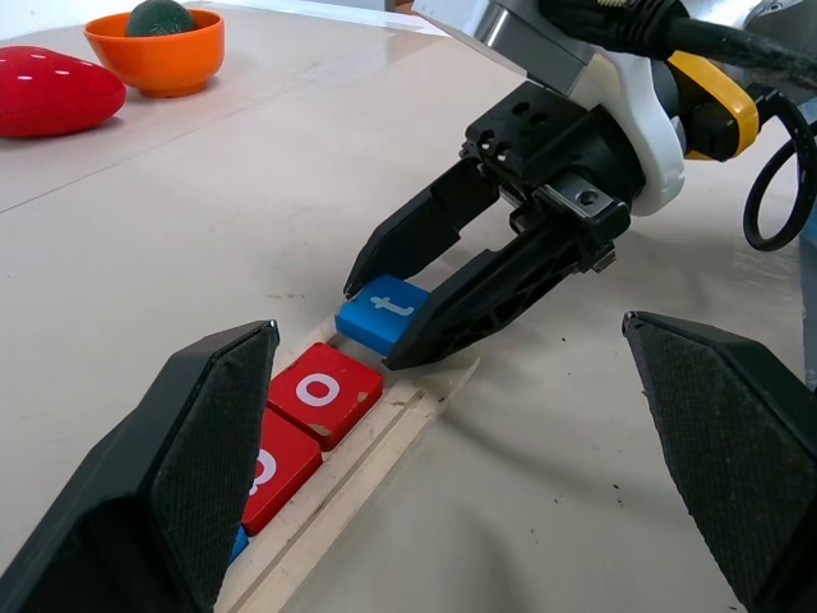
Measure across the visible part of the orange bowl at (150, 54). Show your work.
True size: about 9.3 cm
Opposite edges: (99, 57), (222, 50)
Size in pixels = sqrt((222 - 99)^2 + (57 - 50)^2) = 123 px
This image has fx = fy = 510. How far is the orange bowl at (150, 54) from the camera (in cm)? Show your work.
Depth = focal length * true size / size in pixels = 510 * 9.3 / 123 = 38.6 cm
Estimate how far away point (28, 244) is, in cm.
24.9
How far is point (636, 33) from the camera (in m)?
0.114
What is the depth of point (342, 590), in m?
0.127
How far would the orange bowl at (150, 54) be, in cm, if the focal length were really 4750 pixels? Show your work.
Depth = focal length * true size / size in pixels = 4750 * 9.3 / 123 = 359.1 cm
